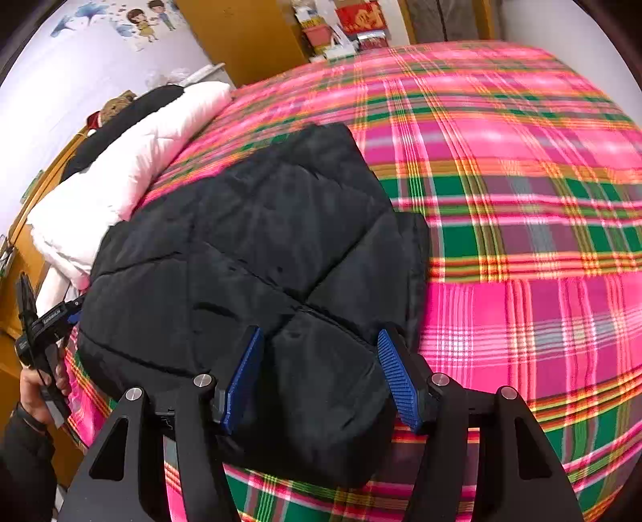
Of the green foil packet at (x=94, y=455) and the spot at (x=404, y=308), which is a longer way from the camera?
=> I can't answer that: there isn't a green foil packet in the photo.
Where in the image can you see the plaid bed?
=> (x=521, y=201)
